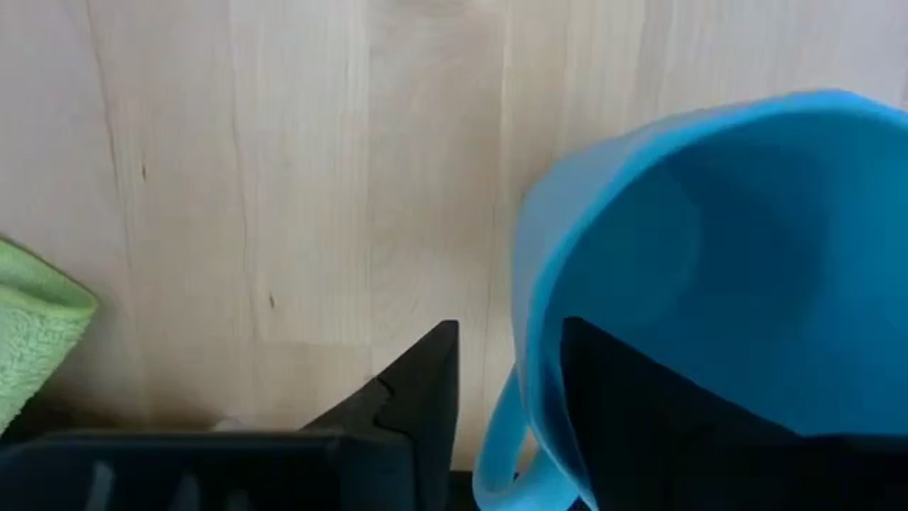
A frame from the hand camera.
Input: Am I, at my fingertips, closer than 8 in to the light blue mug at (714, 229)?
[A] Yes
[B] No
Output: A
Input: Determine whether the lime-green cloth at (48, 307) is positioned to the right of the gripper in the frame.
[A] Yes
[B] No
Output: B
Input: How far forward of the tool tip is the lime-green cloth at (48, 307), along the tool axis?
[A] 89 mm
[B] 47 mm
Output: B
